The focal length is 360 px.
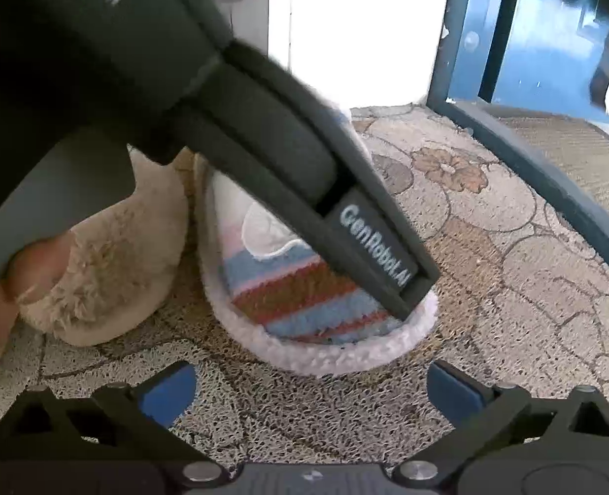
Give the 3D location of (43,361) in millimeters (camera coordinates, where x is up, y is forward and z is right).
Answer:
(-65, 175, -160)

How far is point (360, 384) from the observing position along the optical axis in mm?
180

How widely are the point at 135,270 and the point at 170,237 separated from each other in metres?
0.029

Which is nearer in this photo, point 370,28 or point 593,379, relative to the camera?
point 593,379

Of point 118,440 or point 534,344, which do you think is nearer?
point 118,440

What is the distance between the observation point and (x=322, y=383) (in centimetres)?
18.0

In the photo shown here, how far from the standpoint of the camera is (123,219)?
184mm

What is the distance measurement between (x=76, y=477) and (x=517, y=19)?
0.619 m

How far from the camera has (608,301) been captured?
0.742 ft

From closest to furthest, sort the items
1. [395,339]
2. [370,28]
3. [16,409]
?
1. [16,409]
2. [395,339]
3. [370,28]

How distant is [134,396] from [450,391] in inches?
3.58

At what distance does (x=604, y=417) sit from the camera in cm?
5.7

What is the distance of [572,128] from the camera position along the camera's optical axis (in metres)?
0.635

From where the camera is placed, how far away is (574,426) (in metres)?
0.062

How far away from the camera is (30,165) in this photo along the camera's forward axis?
0.063 metres

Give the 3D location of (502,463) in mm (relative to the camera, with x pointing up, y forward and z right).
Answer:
(-37, 50, 35)

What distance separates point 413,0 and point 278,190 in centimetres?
44.3

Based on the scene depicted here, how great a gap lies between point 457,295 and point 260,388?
0.459ft

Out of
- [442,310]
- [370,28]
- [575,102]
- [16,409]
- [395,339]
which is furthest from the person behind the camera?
[575,102]

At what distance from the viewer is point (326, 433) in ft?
0.528

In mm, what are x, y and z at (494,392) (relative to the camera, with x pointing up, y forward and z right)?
(-37, 83, 51)

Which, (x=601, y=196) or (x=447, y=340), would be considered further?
(x=601, y=196)

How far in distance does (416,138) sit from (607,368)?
297 mm
